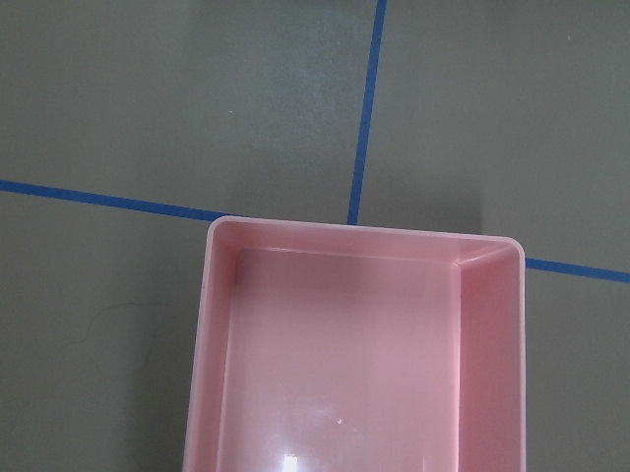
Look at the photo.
**Question:** Identify the one closer to the camera: the point at x=356, y=235 or the point at x=297, y=348.
**Answer:** The point at x=356, y=235.

**Question:** Need to know the nearer one: the point at x=311, y=16 or the point at x=468, y=458.
**Answer:** The point at x=468, y=458.

**Question:** Compute the norm of the vector from the point at x=187, y=79 to the point at x=434, y=47. Round it.
**Answer:** 0.26 m.

**Question:** What's the camera depth reading for the point at x=434, y=47? Round it.
**Answer:** 0.49 m.

**Question:** How far do you reckon the point at x=311, y=16 is from the point at x=356, y=235? Round it.
**Answer:** 0.26 m.

